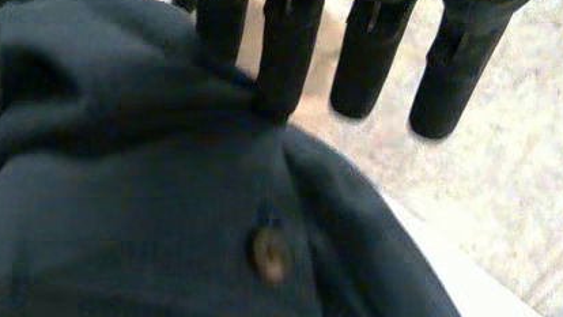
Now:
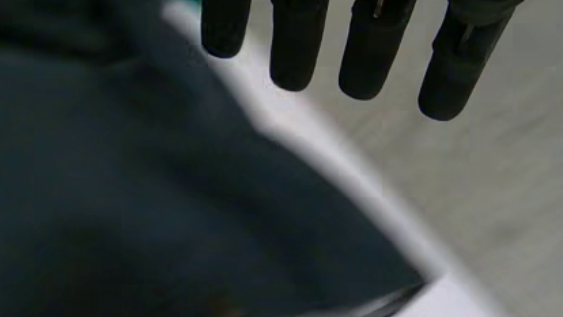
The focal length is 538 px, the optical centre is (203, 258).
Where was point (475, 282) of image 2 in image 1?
out of view
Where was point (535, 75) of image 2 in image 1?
out of view
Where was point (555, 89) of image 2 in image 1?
out of view
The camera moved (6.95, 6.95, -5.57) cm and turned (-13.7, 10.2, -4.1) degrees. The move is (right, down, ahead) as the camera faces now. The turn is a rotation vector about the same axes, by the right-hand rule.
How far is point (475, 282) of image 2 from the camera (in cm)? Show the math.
Match in image 1: out of view, so can't triangulate
Depth by eye ~ 65.0 cm
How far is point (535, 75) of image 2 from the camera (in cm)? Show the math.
Match in image 1: out of view, so can't triangulate
Depth by eye ~ 57.5 cm
